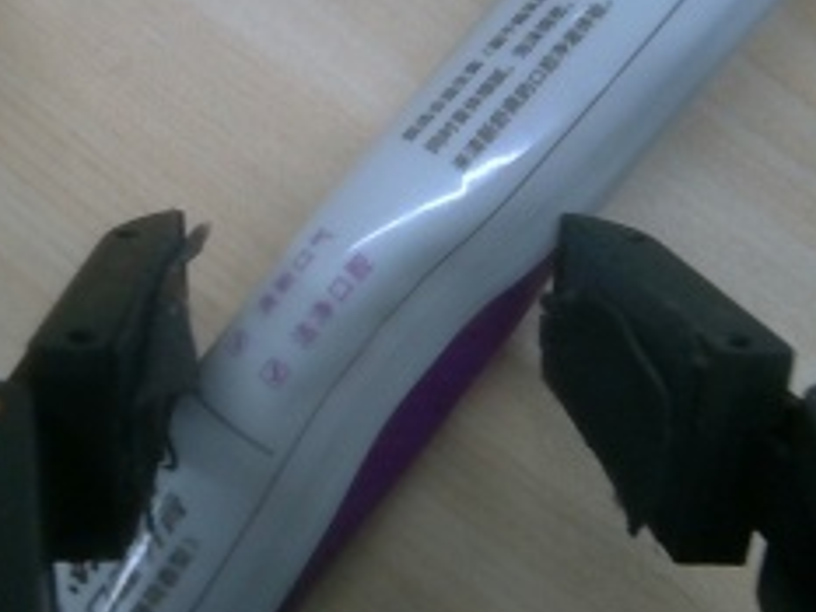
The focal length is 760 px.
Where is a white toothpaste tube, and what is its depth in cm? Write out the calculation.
Position in the image: (379, 312)
Edges: (393, 126), (548, 252)
Size in pixels = sqrt((548 - 393)**2 + (252 - 126)**2) = 200 px
Actual size ~ 2.7 cm
Distance from the camera = focal length * actual size / size in pixels = 760 * 2.7 / 200 = 10.3 cm
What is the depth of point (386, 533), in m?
0.124
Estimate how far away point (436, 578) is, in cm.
12.3
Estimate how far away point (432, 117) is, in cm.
10.3
